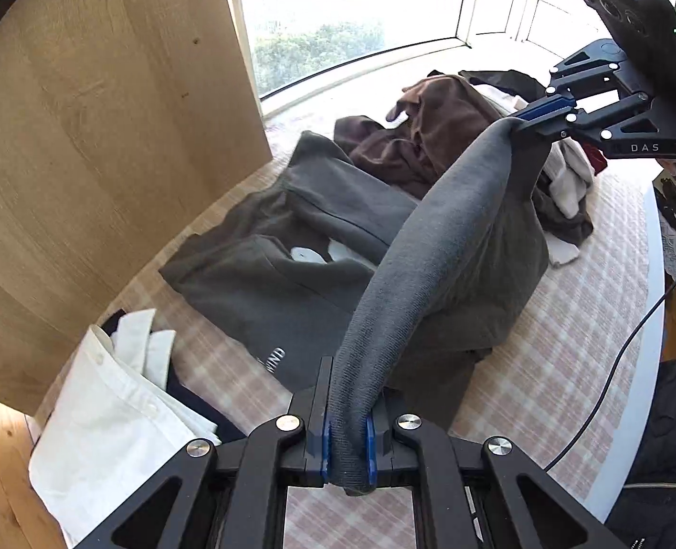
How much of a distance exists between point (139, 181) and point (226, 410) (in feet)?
0.842

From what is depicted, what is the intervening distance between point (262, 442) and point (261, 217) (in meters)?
0.286

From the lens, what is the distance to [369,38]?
0.577 m

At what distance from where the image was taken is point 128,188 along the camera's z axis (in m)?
0.248

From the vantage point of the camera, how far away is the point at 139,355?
227 millimetres

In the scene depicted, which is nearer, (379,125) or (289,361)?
(289,361)

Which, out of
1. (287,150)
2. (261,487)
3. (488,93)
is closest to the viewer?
(261,487)

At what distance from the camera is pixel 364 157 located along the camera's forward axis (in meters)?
0.343

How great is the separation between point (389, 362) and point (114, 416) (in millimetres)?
293

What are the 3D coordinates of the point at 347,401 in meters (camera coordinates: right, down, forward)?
(0.003, 0.040, 0.086)

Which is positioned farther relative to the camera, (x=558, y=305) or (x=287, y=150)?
(x=287, y=150)

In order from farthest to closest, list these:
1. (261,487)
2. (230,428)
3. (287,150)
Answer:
1. (287,150)
2. (230,428)
3. (261,487)

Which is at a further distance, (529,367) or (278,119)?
(278,119)

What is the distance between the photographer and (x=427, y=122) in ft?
0.941

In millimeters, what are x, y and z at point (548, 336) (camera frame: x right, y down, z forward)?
(230, 65, 255)

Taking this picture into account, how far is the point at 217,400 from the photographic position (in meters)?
0.246

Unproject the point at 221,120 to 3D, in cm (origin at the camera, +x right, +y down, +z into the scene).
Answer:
(-14.3, -18.9, 30.3)

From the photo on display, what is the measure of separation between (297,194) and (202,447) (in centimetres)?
27.4

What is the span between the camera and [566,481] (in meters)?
0.169

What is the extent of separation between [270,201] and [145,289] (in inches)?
7.32

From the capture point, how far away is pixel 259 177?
37.8 cm

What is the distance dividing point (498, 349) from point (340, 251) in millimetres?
187

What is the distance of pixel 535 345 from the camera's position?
0.250 metres
